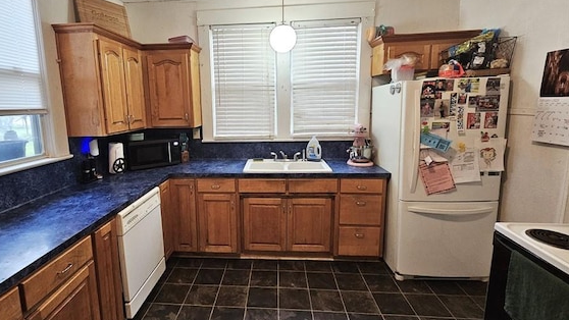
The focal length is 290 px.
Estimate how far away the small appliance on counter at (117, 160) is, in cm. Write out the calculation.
Edge pixels: (116, 142), (117, 173)
True size: about 29.1 cm
Size in the image = sqrt((117 - 116)^2 + (173 - 142)^2) = 31 px
Depth = focal length * true size / size in the image = 290 * 29.1 / 31 = 272.2 cm
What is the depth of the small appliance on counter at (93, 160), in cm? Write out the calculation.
Edge pixels: (87, 138), (92, 180)
True size: about 36.3 cm
Size in the image = sqrt((92 - 87)^2 + (180 - 138)^2) = 42 px
Depth = focal length * true size / size in the image = 290 * 36.3 / 42 = 250.6 cm
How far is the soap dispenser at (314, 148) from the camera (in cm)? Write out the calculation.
Edge pixels: (314, 136), (314, 160)
True size: about 26.2 cm
Size in the image = 160 - 136 = 24 px
Depth = focal length * true size / size in the image = 290 * 26.2 / 24 = 316.6 cm
